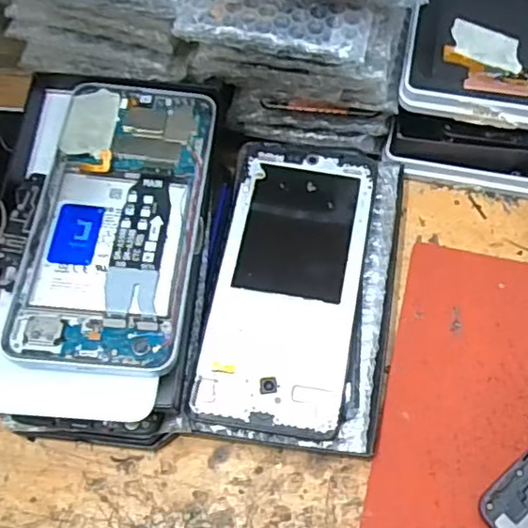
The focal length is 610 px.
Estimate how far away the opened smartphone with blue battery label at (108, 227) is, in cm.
29.8
